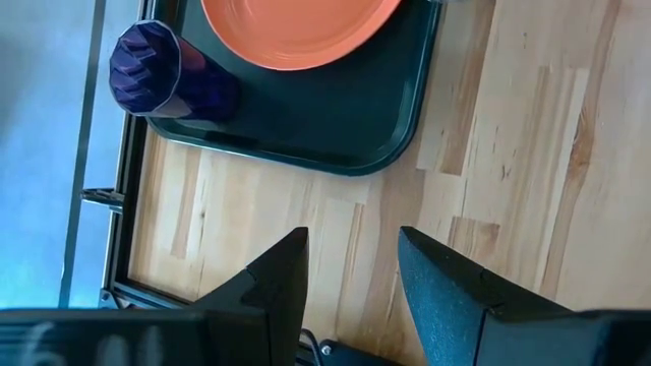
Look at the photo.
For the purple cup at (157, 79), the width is 7.4 cm.
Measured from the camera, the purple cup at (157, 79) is 34.5 cm away.
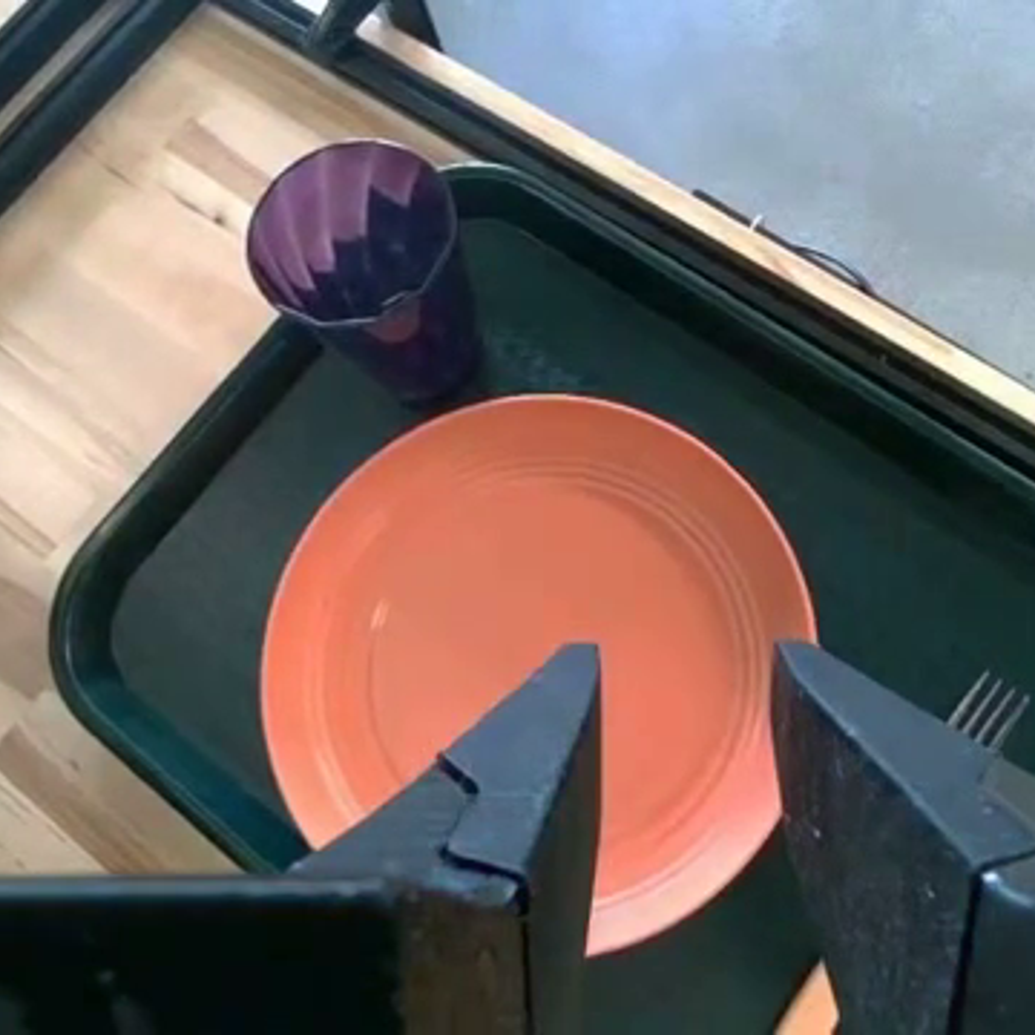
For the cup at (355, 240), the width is 10.7 cm.
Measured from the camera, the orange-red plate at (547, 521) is 45.9 cm away.
